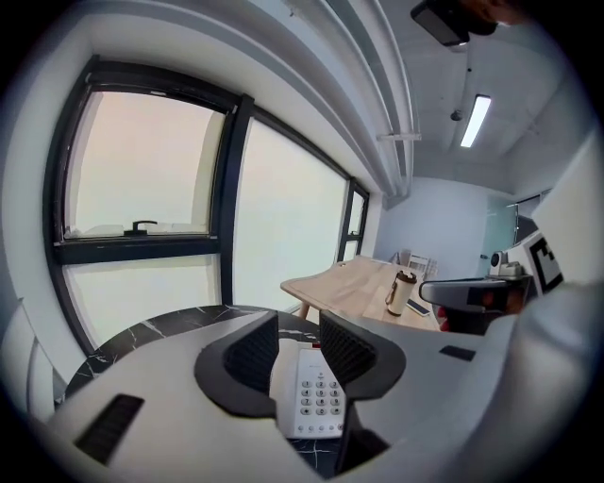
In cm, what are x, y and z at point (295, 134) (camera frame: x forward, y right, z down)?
(99.3, -3.7, -86.7)

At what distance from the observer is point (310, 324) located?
1.541 feet

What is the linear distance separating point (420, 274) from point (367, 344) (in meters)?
1.570

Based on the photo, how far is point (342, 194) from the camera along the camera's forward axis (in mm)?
1885

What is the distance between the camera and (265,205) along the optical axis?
100.9cm

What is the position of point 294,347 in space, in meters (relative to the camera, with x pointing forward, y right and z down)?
(0.277, -0.012, 0.239)

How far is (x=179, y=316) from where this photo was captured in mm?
369

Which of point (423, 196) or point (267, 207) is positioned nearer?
point (267, 207)

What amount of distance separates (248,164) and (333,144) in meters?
0.790

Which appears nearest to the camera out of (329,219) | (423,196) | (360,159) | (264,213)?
(264,213)

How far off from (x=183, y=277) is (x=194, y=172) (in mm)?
576

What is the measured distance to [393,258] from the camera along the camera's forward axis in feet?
8.714

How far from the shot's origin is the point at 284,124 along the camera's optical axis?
2.918 ft

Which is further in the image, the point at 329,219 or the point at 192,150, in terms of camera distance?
the point at 329,219

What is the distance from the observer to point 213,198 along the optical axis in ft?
2.200

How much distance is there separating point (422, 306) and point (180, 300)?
1.317 metres

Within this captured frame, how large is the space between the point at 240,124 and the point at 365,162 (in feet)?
4.711

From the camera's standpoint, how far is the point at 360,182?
6.790ft

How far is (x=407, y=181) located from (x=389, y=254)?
5.414ft

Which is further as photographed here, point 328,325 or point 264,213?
point 264,213

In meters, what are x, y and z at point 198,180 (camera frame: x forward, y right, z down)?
(0.635, -0.544, -0.326)

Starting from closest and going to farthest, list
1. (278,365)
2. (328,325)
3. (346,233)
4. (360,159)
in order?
(328,325), (278,365), (360,159), (346,233)

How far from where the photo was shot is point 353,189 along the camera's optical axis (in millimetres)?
1950
